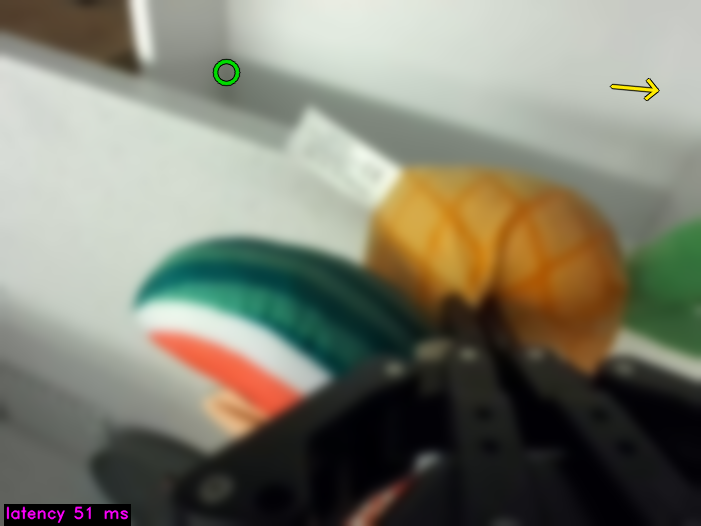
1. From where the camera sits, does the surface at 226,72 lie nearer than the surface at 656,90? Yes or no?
No
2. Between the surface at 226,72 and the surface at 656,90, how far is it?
330 mm
